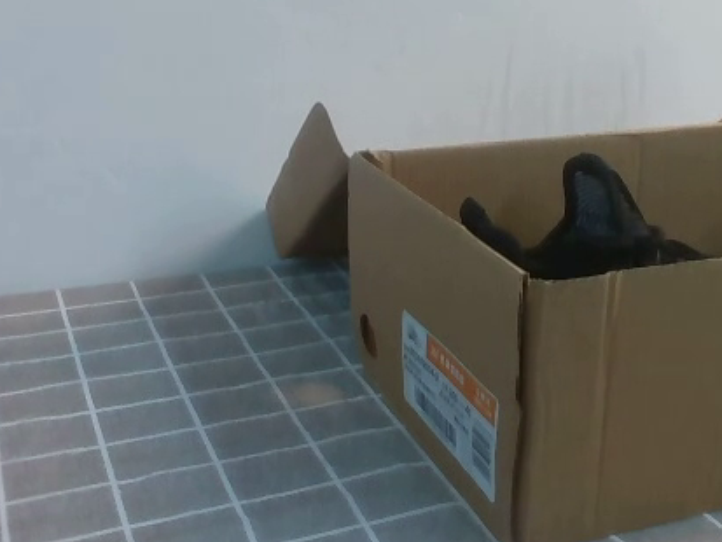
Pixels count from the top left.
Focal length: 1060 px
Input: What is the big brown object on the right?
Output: A cardboard box
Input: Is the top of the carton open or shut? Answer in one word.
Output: Open
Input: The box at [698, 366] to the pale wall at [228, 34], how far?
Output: Looks like 40.6cm.
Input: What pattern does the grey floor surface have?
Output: It has a grid of pale lines dividing it into grey rectangles.
